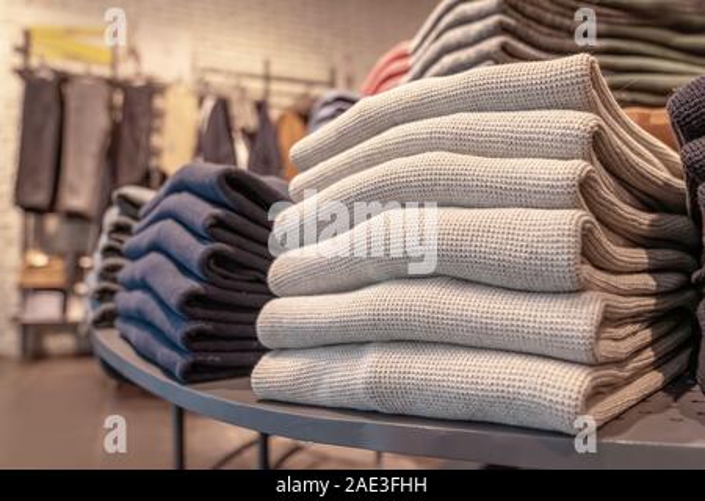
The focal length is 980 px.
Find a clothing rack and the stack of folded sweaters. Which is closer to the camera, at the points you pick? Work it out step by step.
Clothing rack: at (39, 219), depth ≈ 486.7 cm
Stack of folded sweaters: at (497, 249), depth ≈ 93.9 cm
Comparison: 93.9 < 486.7
Answer: stack of folded sweaters
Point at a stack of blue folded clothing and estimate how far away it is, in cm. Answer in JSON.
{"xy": [199, 273], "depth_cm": 123.4}
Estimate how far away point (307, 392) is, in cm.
104.9
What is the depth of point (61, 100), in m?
4.609
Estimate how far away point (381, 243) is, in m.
1.020
